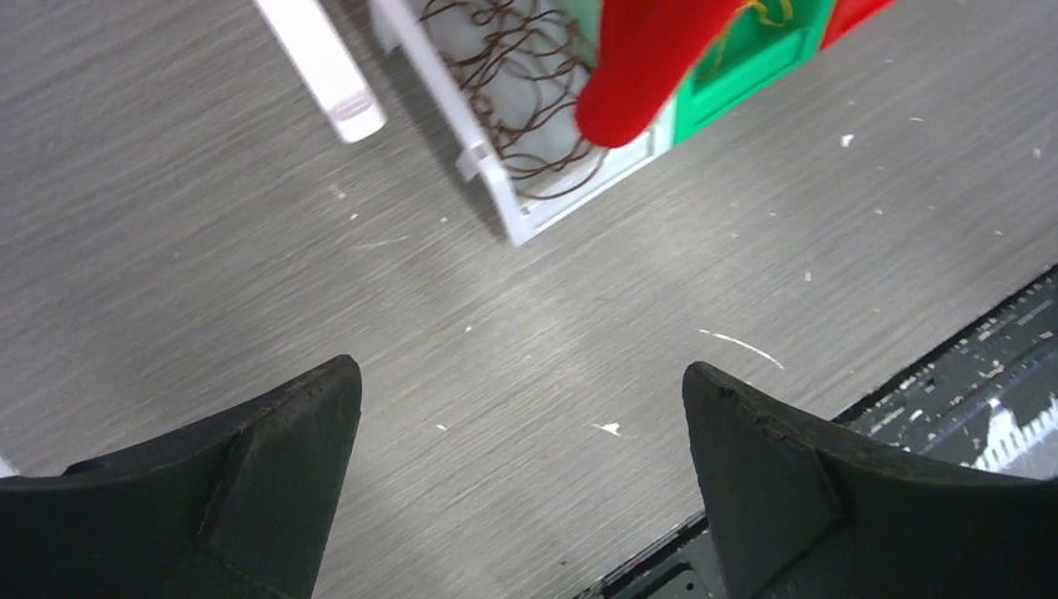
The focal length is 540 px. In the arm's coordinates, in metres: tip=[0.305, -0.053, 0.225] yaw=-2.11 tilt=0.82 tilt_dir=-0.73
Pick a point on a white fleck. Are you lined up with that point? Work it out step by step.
White fleck: pixel (718, 336)
Spot straight below the gripper: (461, 307)
Error right in the image ≈ 0.191 m
Error up in the image ≈ -0.025 m
Image right, in the arm's axes = (cos(yaw), sin(yaw)) = (cos(-2.11), sin(-2.11)) = (-0.513, -0.858)
Image up, in the arm's axes = (-sin(yaw), cos(yaw)) = (0.858, -0.513)
Move = error right × image right + error up × image up = 0.191 × (-0.513, -0.858) + (-0.025) × (0.858, -0.513) = (-0.119, -0.151) m
New position = tip + move = (0.305, -0.053) + (-0.119, -0.151) = (0.186, -0.204) m
Distance to move = √((-0.119)² + (-0.151)²) = 0.192 m
Lined up (within 0.02 m)? 0.192 ≥ 0.02, so no
